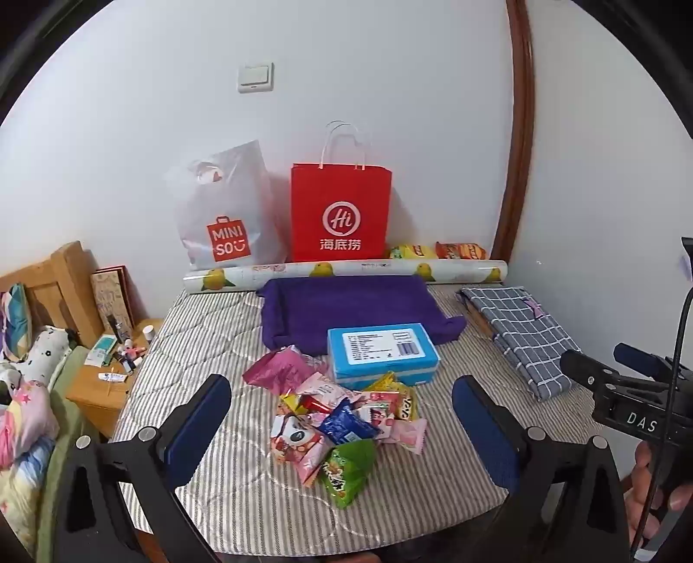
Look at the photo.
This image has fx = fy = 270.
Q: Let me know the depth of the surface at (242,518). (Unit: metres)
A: 0.205 metres
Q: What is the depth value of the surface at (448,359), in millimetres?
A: 445 millimetres
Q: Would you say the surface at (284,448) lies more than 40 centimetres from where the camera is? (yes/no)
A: no
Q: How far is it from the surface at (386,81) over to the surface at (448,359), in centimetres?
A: 68.5 centimetres
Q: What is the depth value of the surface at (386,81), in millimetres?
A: 512 millimetres
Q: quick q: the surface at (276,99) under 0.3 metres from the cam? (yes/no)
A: no
